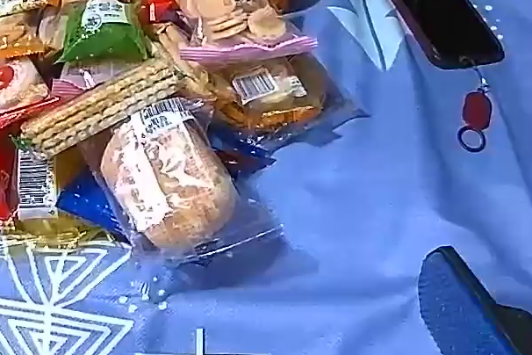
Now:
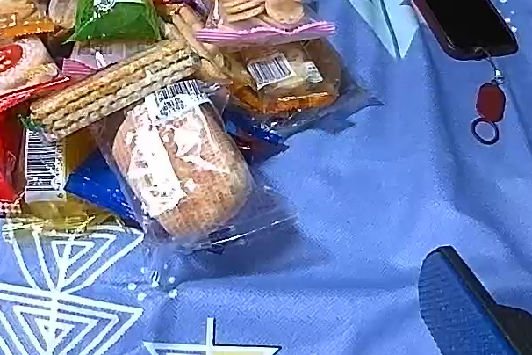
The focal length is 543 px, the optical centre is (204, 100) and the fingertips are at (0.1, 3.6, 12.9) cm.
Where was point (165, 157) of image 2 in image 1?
[151, 173]
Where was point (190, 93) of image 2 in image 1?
[174, 111]
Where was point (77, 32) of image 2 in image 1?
[66, 53]
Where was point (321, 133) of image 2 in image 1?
[307, 146]
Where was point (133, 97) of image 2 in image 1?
[120, 116]
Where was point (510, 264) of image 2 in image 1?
[496, 270]
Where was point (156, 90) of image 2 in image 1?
[142, 109]
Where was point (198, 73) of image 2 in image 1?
[183, 90]
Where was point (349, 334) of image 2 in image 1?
[336, 342]
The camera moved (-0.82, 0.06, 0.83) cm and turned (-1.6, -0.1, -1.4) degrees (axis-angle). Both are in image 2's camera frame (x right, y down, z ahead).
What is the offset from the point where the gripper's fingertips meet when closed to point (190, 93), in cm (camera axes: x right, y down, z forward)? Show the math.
Match in image 1: (174, 111)
Lens distortion: small
With the camera's turn undone = (174, 111) rotated by (1.6, 0.1, 1.4) degrees = (175, 95)
Shift in x = 175 - 190 = -15 px
Pixels from centre = 175 - 204 = -29 px
Depth = (focal length * move right - pixels from centre * move ahead) / shift = (543 * (-0.82) - (-29) * 0.83) / (-15) = (-445.26 - (-24.07)) / (-15) = -421.19 / (-15) = 28.1 cm
Right of the camera = (x - centre x) * depth / focal length = (190 - 204) * 28.1 / 543 = -0.7 cm
Down from the camera = (y - centre y) * depth / focal length = (93 - 100) * 28.1 / 543 = -0.4 cm
Offset = (right, down, depth) - fingertips = (-0.7, -0.4, 28.1) - (0.1, 3.6, 12.9) = (-0.8, -4.0, 15.2) cm
Between the fingers? no
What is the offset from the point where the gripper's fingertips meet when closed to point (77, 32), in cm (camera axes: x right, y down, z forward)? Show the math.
Match in image 1: (66, 53)
Lens distortion: small
With the camera's turn undone = (66, 53) rotated by (1.6, 0.1, 1.4) degrees = (68, 34)
Shift in x = 68 - 77 = -9 px, too small to triangulate
Estimated depth ~ 34.2 cm
Right of the camera ~ -8.2 cm
Down from the camera ~ -4.4 cm
Offset = (right, down, depth) - fingertips = (-8.2, -4.4, 34.2) - (0.1, 3.6, 12.9) = (-8.3, -8.0, 21.3) cm
Between the fingers? no
